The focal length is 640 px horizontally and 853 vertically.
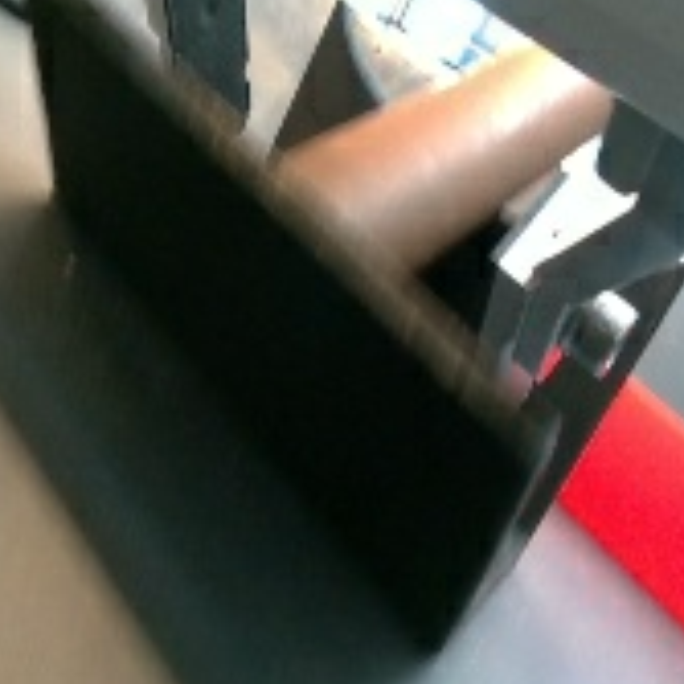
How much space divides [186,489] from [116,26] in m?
0.06

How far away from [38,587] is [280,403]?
5.3 centimetres

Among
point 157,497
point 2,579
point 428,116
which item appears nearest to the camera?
point 2,579

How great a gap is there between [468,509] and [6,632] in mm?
59

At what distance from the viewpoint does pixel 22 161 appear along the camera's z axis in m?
0.16

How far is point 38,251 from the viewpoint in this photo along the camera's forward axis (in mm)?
124

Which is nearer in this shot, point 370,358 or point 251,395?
point 370,358

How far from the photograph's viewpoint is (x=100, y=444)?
90 millimetres

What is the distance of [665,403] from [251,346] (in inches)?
20.51

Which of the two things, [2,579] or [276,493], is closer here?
[2,579]

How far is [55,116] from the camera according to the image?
13.6 centimetres

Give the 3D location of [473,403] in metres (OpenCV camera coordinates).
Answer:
(0.017, 0.006, 0.082)

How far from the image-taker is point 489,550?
91mm

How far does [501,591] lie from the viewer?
0.15 metres

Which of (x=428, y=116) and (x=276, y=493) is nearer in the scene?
(x=276, y=493)

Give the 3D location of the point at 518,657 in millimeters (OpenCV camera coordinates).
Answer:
(36, 49, 132)

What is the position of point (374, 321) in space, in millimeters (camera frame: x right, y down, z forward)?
(4, -2, 90)

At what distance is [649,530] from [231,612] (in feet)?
0.78

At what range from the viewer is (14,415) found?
82 millimetres

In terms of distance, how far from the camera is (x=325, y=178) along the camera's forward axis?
0.429ft

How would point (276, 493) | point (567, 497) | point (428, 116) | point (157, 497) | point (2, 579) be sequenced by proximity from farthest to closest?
point (567, 497) > point (428, 116) > point (276, 493) > point (157, 497) > point (2, 579)

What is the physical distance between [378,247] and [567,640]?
9.1cm

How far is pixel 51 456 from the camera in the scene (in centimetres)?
8.1
